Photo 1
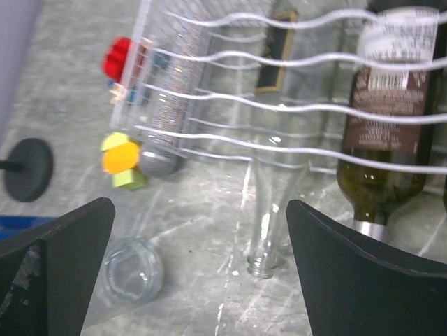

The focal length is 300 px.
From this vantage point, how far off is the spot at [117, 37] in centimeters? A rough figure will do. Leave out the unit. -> 51
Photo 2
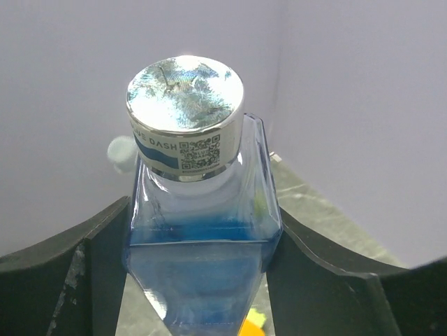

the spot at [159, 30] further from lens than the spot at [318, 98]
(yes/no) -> No.
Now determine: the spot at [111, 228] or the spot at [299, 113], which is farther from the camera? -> spot at [299, 113]
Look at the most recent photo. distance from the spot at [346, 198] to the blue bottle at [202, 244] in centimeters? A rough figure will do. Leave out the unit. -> 65
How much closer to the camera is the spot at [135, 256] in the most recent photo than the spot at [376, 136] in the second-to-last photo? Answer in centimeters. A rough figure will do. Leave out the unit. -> 17
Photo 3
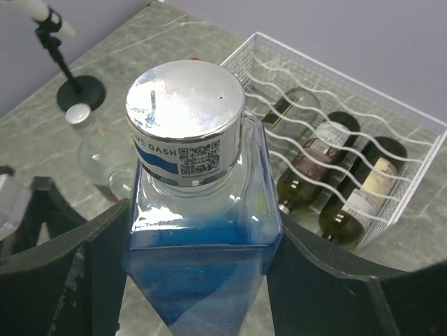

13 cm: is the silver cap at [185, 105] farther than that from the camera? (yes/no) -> No.
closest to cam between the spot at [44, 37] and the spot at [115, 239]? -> spot at [115, 239]
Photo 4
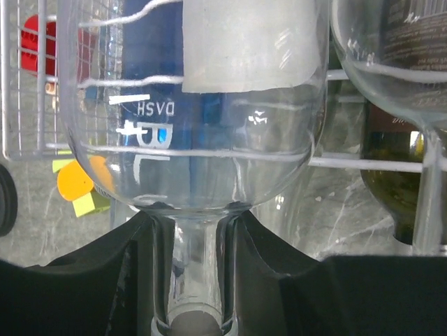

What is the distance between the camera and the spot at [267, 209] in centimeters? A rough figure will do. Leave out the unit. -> 26
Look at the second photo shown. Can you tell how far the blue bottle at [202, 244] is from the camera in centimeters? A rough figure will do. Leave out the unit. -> 9
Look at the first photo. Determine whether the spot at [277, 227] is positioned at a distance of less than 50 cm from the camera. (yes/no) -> Yes.
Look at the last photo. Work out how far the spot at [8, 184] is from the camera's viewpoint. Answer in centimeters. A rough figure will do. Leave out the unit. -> 42
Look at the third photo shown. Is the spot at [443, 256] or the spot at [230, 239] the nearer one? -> spot at [230, 239]
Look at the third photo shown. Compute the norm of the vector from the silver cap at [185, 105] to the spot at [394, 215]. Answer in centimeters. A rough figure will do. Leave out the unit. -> 44
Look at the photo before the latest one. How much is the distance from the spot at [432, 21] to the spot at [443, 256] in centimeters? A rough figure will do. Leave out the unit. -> 40
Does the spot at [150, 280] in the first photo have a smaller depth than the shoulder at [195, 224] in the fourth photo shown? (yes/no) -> No.
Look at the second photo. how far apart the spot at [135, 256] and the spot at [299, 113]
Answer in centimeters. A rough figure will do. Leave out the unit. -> 66
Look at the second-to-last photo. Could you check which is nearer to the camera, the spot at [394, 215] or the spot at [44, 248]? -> spot at [44, 248]
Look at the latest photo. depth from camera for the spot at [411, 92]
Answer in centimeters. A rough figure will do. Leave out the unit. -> 14
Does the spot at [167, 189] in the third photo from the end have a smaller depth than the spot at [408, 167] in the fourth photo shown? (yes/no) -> Yes.
